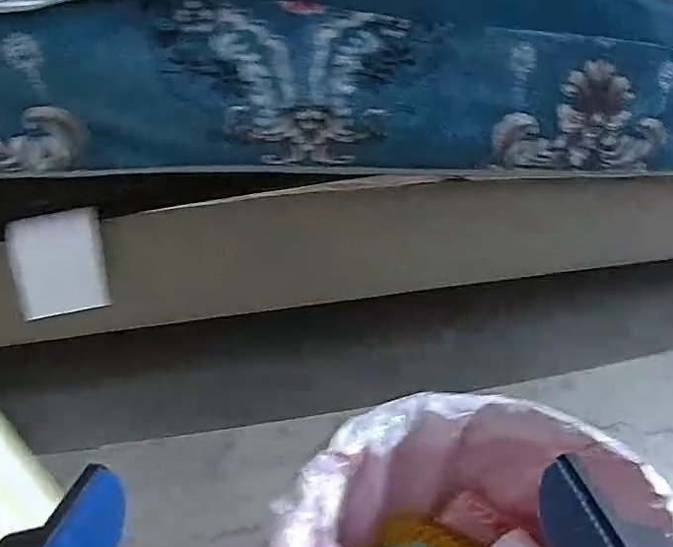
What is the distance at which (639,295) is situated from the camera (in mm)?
960

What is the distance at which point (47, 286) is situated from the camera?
0.523m

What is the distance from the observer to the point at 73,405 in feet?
2.281

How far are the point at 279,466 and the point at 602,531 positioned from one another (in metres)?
0.611

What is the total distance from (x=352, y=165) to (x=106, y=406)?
0.427m

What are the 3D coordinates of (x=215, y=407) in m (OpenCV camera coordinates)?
(-0.147, 0.162, 0.716)

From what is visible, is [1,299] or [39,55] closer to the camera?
[39,55]

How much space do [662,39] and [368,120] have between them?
1.057ft

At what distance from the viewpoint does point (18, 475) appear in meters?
0.211

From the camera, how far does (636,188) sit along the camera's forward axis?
2.295 feet

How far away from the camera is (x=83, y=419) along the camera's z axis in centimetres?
68.0

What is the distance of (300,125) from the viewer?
1.612ft

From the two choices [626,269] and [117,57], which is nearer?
[117,57]

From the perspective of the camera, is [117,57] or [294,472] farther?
[294,472]

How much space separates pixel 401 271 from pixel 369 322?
18.3 cm

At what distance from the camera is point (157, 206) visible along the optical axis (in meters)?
0.533

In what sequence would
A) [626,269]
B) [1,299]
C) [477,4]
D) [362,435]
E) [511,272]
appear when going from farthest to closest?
1. [626,269]
2. [511,272]
3. [1,299]
4. [477,4]
5. [362,435]

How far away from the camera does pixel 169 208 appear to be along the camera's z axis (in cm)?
53.8

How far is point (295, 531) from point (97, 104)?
338mm

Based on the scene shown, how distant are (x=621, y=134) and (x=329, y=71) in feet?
1.085

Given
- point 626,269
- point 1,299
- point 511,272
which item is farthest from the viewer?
point 626,269

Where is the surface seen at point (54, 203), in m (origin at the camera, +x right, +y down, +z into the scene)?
(-0.247, -0.065, 0.492)

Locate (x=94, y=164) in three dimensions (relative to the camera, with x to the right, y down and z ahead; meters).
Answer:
(-0.199, -0.092, 0.469)
